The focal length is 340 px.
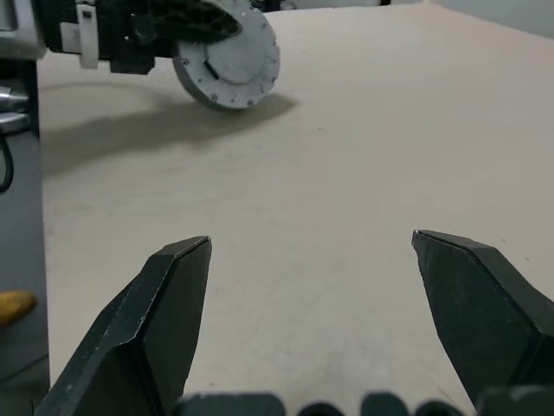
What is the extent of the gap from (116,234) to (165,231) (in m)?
0.029

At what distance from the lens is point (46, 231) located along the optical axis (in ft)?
0.654

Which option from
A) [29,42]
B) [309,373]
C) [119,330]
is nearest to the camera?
[119,330]

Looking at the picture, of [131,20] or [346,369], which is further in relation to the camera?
[131,20]

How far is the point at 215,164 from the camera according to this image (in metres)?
0.254

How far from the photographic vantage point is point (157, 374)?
0.064 meters

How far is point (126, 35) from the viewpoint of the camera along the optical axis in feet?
0.761

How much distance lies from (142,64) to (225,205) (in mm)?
129

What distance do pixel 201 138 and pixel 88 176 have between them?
8.9cm

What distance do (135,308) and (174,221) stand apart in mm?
150

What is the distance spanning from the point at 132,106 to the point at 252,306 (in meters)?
0.241

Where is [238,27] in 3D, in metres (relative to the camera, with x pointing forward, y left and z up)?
(0.270, 0.028, 0.143)

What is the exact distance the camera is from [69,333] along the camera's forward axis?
154 mm

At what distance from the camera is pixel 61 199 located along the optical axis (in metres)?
0.220

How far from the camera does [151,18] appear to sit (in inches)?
9.13

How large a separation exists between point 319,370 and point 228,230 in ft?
0.308

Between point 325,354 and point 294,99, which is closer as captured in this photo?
point 325,354

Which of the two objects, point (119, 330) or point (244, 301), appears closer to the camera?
point (119, 330)

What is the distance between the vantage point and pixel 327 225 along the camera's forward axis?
0.208 m

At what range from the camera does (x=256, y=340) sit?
0.153 m

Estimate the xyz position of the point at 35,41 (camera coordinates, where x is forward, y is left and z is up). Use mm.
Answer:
(215, 152, 106)

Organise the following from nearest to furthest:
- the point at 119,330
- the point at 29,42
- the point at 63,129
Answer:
1. the point at 119,330
2. the point at 29,42
3. the point at 63,129

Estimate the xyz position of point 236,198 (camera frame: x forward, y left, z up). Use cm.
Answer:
(22.6, 2.4, 0.6)
